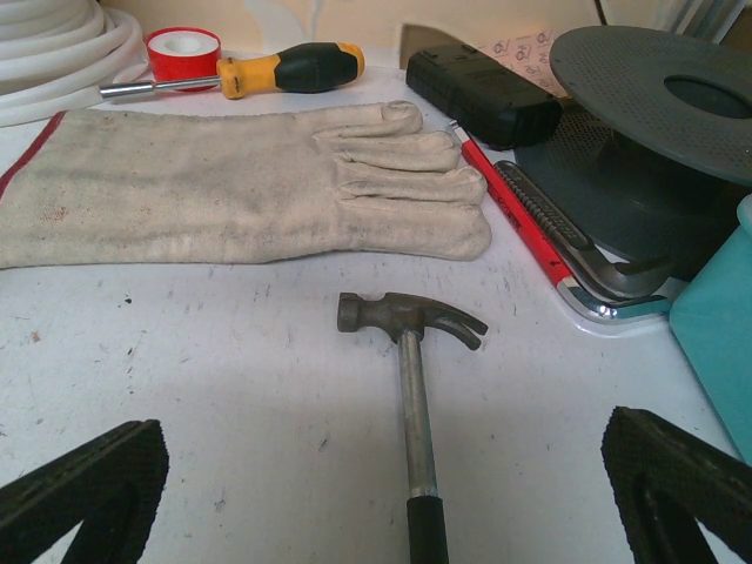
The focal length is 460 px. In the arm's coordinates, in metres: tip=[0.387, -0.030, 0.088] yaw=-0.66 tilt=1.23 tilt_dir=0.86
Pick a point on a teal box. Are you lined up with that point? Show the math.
Teal box: pixel (711, 314)
Spot straight below the gripper: (342, 537)
Error right in the image ≈ 0.157 m
Error up in the image ≈ 0.089 m
Image right, in the arm's axes = (cos(yaw), sin(yaw)) = (cos(-0.66), sin(-0.66)) = (0.790, -0.613)
Image up, in the arm's axes = (-sin(yaw), cos(yaw)) = (0.613, 0.790)
Move = error right · image right + error up · image up = 0.157 · (0.790, -0.613) + 0.089 · (0.613, 0.790) = (0.179, -0.026) m
Goal = tip + move = (0.387, -0.030) + (0.179, -0.026) = (0.566, -0.056) m
Distance to move = √(0.179² + (-0.026)²) = 0.181 m
Lined up (within 0.02 m)? 0.181 ≥ 0.02, so no
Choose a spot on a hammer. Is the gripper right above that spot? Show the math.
Hammer: pixel (403, 316)
Spot straight below the gripper: (342, 537)
Error right in the image ≈ 0.020 m
Error up in the image ≈ 0.084 m
Image right, in the arm's axes = (cos(yaw), sin(yaw)) = (cos(-0.66), sin(-0.66)) = (0.790, -0.613)
Image up, in the arm's axes = (-sin(yaw), cos(yaw)) = (0.613, 0.790)
Move = error right · image right + error up · image up = 0.020 · (0.790, -0.613) + 0.084 · (0.613, 0.790) = (0.067, 0.054) m
Goal = tip + move = (0.387, -0.030) + (0.067, 0.054) = (0.454, 0.024) m
Distance to move = √(0.067² + 0.054²) = 0.086 m
Lined up (within 0.02 m)? 0.086 ≥ 0.02, so no
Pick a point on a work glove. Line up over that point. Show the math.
Work glove: pixel (121, 187)
Spot straight below the gripper: (342, 537)
Error right in the image ≈ -0.121 m
Error up in the image ≈ 0.145 m
Image right, in the arm's axes = (cos(yaw), sin(yaw)) = (cos(-0.66), sin(-0.66)) = (0.790, -0.613)
Image up, in the arm's axes = (-sin(yaw), cos(yaw)) = (0.613, 0.790)
Move = error right · image right + error up · image up = -0.121 · (0.790, -0.613) + 0.145 · (0.613, 0.790) = (-0.007, 0.189) m
Goal = tip + move = (0.387, -0.030) + (-0.007, 0.189) = (0.380, 0.159) m
Distance to move = √((-0.007)² + 0.189²) = 0.189 m
Lined up to begin with (within 0.02 m)? 0.189 ≥ 0.02, so no
